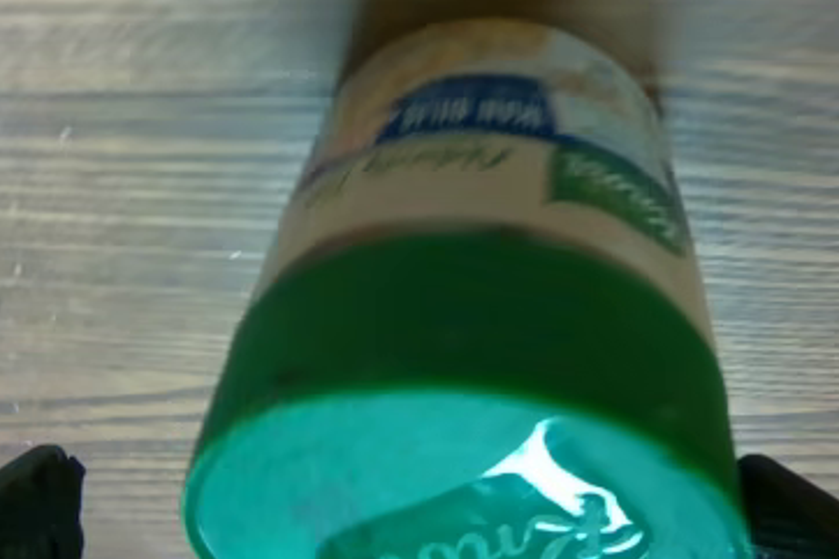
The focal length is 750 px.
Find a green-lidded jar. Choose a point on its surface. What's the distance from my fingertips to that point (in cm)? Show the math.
Where the fingertips would meet: at (418, 490), depth ≈ 9.5 cm
Green-lidded jar: at (464, 472), depth ≈ 7.9 cm
Ahead = object depth - fingertip depth = 7.9 - 9.5 = -1.6 cm
Right of the fingertips ≈ 0.5 cm
Down from the fingertips ≈ -0.8 cm
Distance = √(ahead² + right² + down²) = √((-1.6)² + 0.5² + (-0.8)²) = 1.9 cm
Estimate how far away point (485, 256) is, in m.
0.09
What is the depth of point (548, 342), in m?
0.08
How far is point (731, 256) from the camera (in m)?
0.16
